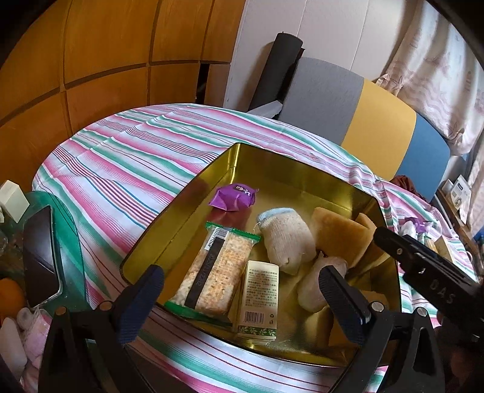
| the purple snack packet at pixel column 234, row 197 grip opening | 50 millimetres. |
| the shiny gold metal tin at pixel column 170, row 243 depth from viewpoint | 200 millimetres. |
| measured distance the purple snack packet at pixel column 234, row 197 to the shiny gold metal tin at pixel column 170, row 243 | 97 millimetres. |
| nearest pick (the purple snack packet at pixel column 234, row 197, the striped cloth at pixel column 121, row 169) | The purple snack packet. |
